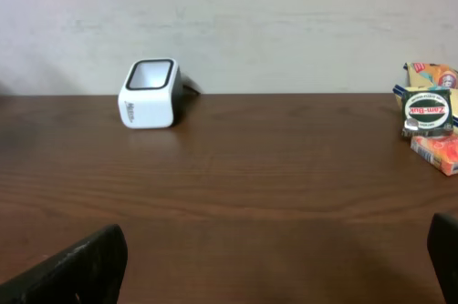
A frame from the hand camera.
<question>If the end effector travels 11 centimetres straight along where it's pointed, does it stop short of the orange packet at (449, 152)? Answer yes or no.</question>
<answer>yes</answer>
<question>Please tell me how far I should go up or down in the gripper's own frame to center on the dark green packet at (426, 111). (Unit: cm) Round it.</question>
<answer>Shift 7 centimetres down.</answer>
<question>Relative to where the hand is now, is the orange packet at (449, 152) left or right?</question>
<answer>For the orange packet at (449, 152), it's right.</answer>
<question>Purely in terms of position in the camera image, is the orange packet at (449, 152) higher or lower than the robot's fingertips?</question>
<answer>The orange packet at (449, 152) is higher in the camera image.</answer>
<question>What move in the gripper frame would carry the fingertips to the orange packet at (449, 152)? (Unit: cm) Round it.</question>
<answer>Move 23 centimetres right, 10 centimetres down and 27 centimetres forward.</answer>
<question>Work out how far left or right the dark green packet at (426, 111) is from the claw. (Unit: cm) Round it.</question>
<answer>It's 22 centimetres right.</answer>
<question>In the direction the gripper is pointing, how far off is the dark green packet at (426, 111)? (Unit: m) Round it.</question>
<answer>It's 0.32 metres.</answer>
